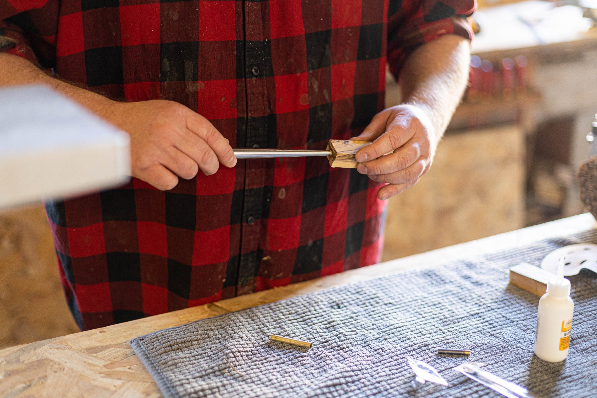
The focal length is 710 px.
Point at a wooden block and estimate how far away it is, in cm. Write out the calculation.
Position in the image: (530, 278)
Opposite edges: (510, 271), (547, 283)
Apparent size = sqrt((547 - 510)^2 + (283 - 271)^2) = 39 px
Physical size: about 5.3 cm
Depth = focal length * physical size / apparent size = 710 * 5.3 / 39 = 96.5 cm
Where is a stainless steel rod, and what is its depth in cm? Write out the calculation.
Position in the image: (277, 153)
Opposite edges: (234, 153), (331, 153)
Apparent size = 331 - 234 = 97 px
Physical size: about 12.2 cm
Depth = focal length * physical size / apparent size = 710 * 12.2 / 97 = 89.3 cm
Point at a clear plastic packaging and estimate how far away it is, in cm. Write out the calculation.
Position in the image: (424, 373)
Opposite edges: (406, 358), (447, 385)
Apparent size = sqrt((447 - 406)^2 + (385 - 358)^2) = 49 px
Physical size: about 5.5 cm
Depth = focal length * physical size / apparent size = 710 * 5.5 / 49 = 79.7 cm
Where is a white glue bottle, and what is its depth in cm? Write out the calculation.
Position in the image: (554, 320)
Opposite edges: (549, 361), (562, 256)
Apparent size = sqrt((562 - 549)^2 + (361 - 256)^2) = 106 px
Physical size: about 12.0 cm
Depth = focal length * physical size / apparent size = 710 * 12.0 / 106 = 80.4 cm
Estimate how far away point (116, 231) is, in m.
1.017
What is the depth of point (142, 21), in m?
0.918
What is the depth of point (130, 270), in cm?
104.8
